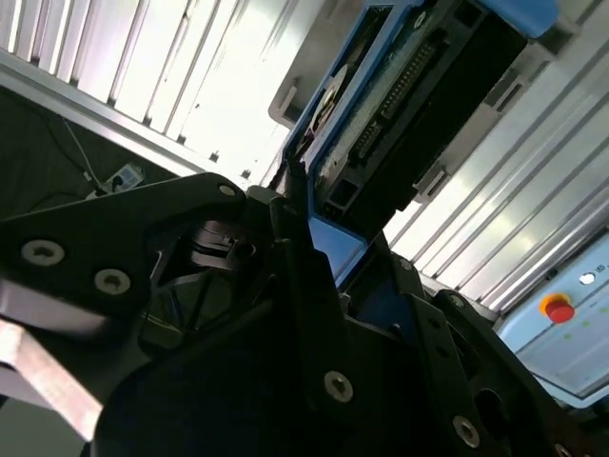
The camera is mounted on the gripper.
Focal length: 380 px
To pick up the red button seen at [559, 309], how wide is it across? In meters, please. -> Roughly 0.03 meters.
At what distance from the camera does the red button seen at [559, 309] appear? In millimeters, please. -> Roughly 455 millimeters.
